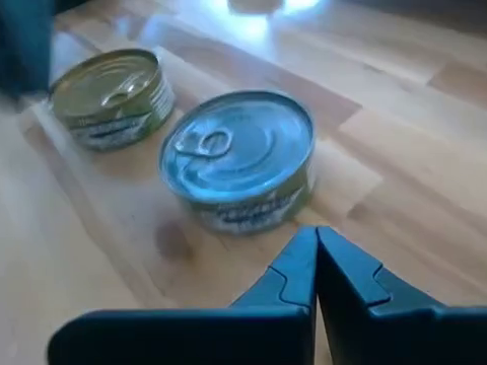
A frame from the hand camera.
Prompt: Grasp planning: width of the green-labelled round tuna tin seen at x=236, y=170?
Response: approximately 0.079 meters

